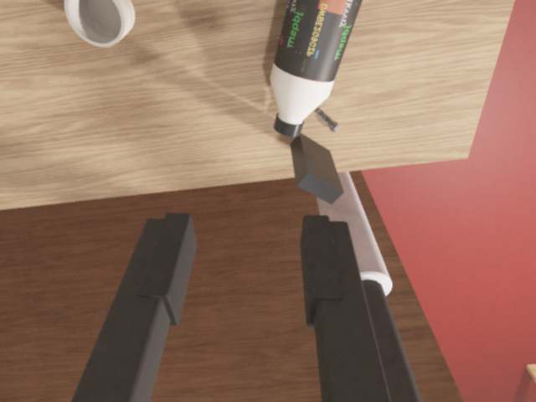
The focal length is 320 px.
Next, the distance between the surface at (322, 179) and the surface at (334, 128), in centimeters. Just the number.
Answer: 8
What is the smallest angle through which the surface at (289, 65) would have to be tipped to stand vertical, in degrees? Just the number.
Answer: 52
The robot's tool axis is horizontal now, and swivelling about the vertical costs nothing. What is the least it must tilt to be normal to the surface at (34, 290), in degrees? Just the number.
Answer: 0
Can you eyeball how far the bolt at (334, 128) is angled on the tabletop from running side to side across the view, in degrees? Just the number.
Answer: 44
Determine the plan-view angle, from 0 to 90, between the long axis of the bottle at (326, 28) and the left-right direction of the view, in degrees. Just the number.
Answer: 77
